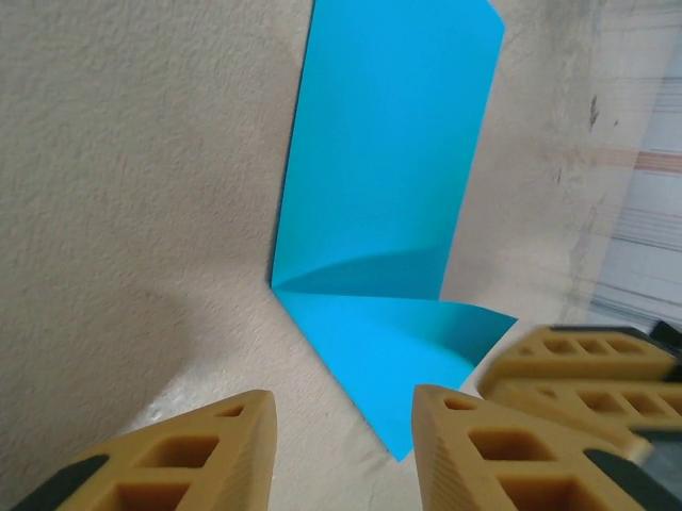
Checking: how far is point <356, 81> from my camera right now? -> roughly 0.114 metres
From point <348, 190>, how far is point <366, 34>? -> roughly 0.042 metres
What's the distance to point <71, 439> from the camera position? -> roughly 0.081 metres
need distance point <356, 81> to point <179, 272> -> roughly 0.069 metres
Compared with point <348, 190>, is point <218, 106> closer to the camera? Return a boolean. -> true
